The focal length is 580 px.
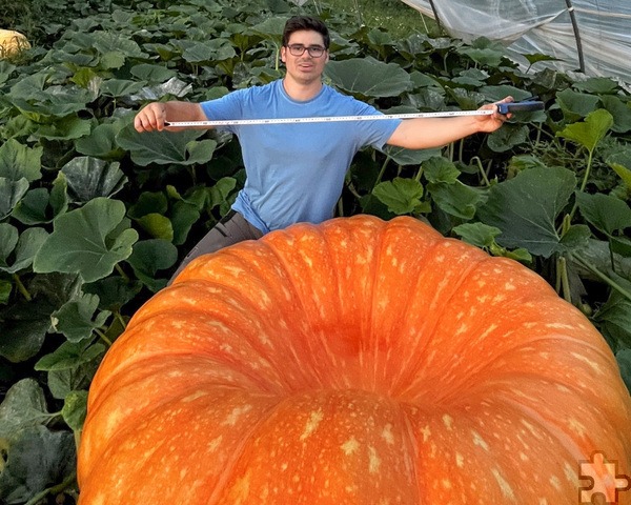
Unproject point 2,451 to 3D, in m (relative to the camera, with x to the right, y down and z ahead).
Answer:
(-0.79, 0.50, 1.45)

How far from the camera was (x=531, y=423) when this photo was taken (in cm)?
105

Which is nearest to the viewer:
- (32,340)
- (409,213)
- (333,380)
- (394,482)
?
(394,482)

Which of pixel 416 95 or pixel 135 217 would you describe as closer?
pixel 135 217

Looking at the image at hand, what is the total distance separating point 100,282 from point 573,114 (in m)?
2.10

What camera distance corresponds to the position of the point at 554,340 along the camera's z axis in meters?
1.21

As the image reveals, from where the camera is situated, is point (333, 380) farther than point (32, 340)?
No

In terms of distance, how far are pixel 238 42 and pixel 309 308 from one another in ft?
9.67

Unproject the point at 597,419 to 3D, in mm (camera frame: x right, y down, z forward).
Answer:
(538, 317, 1099)

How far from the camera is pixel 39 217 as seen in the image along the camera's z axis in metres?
1.96

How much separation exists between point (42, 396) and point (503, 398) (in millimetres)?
1208

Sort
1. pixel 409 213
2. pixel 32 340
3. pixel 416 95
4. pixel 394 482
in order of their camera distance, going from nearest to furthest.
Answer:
pixel 394 482, pixel 32 340, pixel 409 213, pixel 416 95

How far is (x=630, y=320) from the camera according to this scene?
1.65 metres

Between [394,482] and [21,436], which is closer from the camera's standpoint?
[394,482]

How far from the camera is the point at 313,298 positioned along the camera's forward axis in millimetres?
1399

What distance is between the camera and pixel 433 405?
111 cm

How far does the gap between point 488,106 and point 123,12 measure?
222 inches

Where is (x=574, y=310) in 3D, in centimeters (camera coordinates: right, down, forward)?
(59, 13, 131)

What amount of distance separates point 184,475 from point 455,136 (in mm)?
1308

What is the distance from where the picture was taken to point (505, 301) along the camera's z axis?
1.32 metres

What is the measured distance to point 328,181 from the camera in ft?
6.58

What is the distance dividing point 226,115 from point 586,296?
1.39 metres

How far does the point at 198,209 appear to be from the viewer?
2.11m
